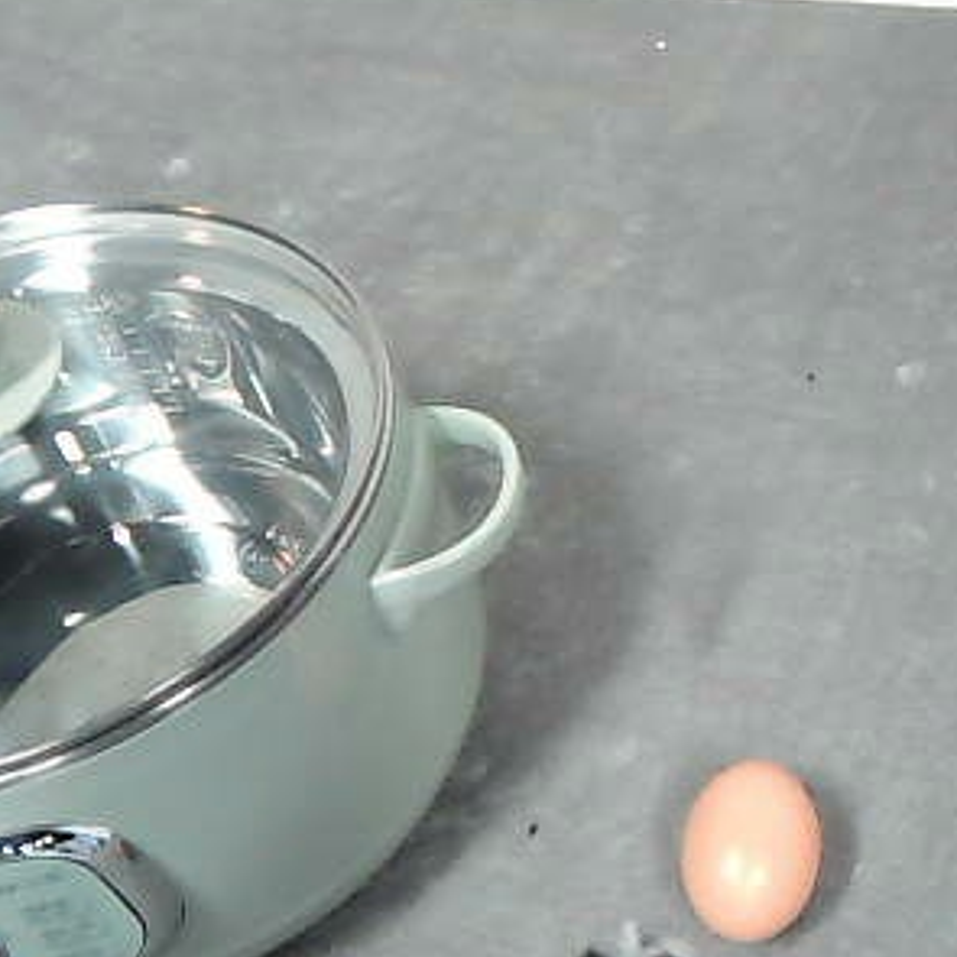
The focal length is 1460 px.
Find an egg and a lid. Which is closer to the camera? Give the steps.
Egg: pixel (751, 841), depth: about 43.7 cm
Lid: pixel (37, 468), depth: about 50.2 cm
Depths: 43.7 < 50.2
Answer: egg
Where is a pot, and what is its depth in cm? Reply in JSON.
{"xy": [27, 598], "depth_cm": 51.6}
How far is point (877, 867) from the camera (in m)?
0.467
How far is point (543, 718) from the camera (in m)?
0.518
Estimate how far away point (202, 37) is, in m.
0.828
